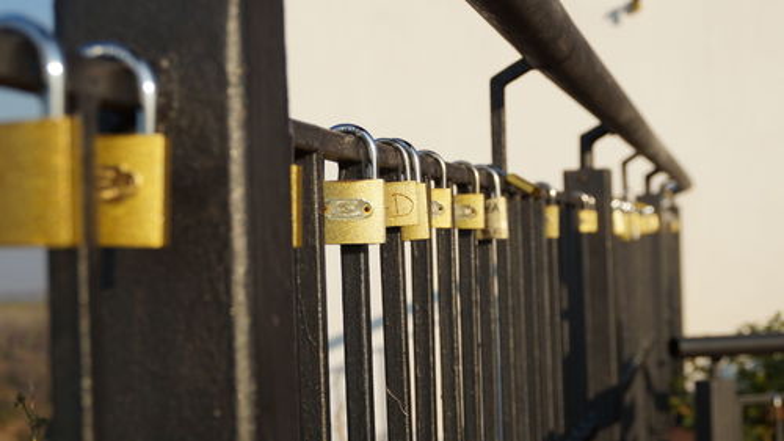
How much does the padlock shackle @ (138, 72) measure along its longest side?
A ruler laid along the padlock shackle @ (138, 72) would read about 3.8 centimetres.
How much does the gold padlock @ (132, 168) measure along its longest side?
A ruler laid along the gold padlock @ (132, 168) would read about 7.0 centimetres.
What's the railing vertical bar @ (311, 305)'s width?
In reality, the railing vertical bar @ (311, 305) is 1.4 centimetres wide.
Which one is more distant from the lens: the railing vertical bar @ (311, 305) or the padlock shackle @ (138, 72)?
Of the railing vertical bar @ (311, 305) and the padlock shackle @ (138, 72), the more distant from the viewpoint is the railing vertical bar.
